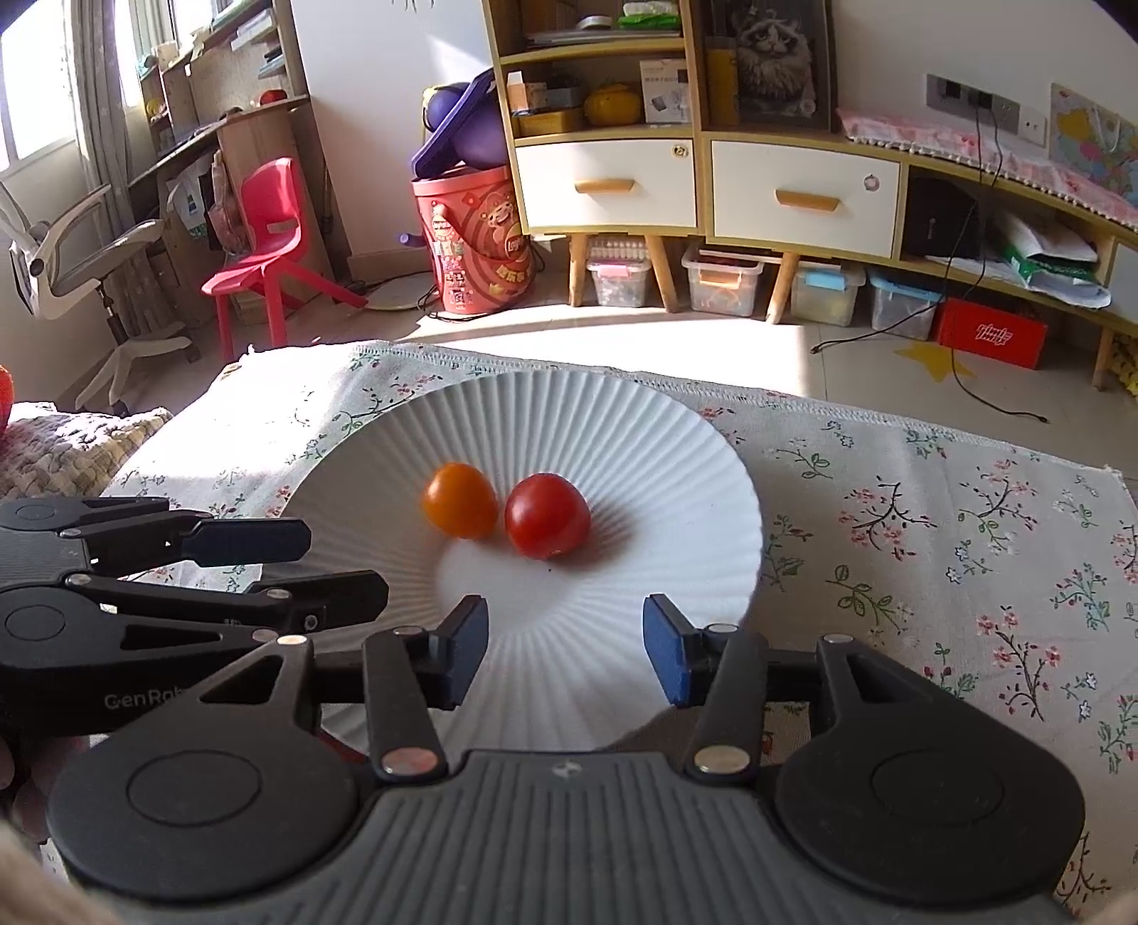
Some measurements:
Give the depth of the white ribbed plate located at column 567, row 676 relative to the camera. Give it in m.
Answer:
About 0.178 metres.
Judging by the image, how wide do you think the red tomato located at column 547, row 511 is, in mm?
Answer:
Somewhere near 36 millimetres.
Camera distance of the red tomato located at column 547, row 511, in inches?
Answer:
8.8 inches, roughly.
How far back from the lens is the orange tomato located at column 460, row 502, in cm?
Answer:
Roughly 23.4 centimetres.
